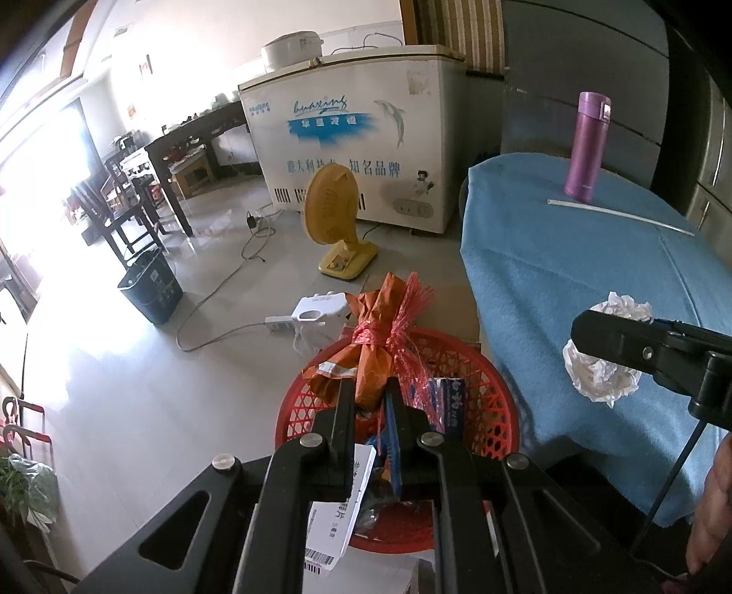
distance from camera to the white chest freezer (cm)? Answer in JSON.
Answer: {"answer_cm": 107.8}
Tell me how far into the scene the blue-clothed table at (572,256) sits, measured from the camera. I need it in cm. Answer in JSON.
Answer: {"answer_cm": 28.7}
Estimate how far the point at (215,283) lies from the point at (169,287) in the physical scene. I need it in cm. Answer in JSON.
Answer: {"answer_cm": 26.0}
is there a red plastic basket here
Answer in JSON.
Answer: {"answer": true}
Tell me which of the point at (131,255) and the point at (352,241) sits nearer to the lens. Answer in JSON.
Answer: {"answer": "point at (352,241)"}
